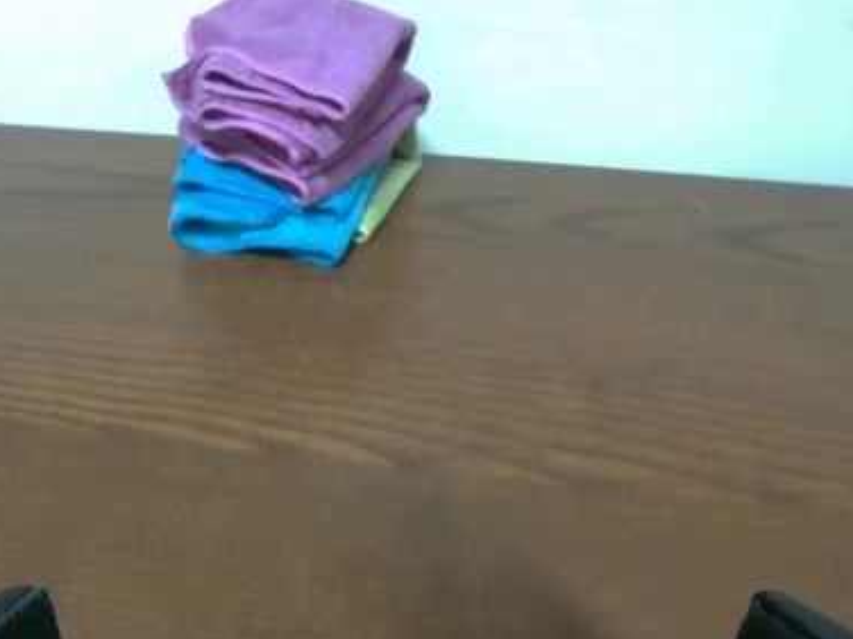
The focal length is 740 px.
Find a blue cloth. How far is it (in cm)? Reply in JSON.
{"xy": [237, 216], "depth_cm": 45.2}
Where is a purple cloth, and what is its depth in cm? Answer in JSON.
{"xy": [298, 94], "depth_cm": 40.4}
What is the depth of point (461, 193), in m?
0.548
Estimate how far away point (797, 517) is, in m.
0.311
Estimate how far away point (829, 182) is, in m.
0.599
